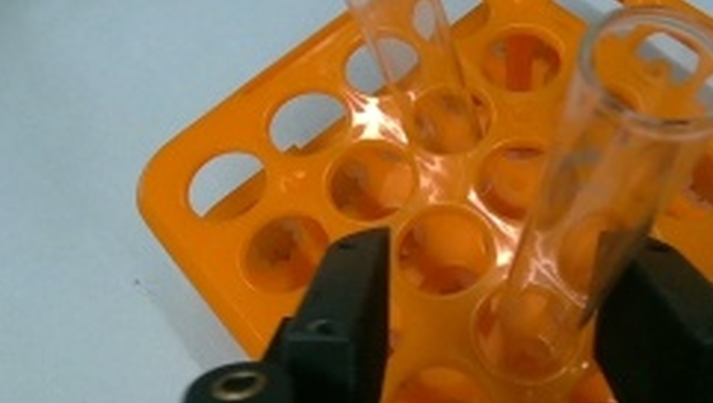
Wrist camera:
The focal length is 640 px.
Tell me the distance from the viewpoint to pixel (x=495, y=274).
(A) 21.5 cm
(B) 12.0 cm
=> (B)
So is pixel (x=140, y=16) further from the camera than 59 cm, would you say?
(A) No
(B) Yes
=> (A)
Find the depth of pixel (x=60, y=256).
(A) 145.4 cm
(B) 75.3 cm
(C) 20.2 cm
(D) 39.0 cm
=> (C)
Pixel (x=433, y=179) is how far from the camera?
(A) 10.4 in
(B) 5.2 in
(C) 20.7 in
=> (B)
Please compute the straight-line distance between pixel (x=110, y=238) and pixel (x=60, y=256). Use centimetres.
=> 1.6 cm
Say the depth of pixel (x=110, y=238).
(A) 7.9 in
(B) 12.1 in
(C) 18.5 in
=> (A)
